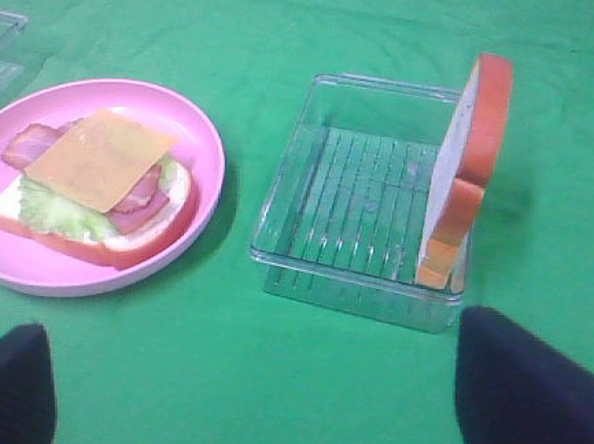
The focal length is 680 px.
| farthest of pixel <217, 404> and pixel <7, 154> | pixel <7, 154> |
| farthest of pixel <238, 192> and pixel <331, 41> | pixel <331, 41> |
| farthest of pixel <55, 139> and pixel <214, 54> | pixel <214, 54> |
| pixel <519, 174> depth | 538 mm |
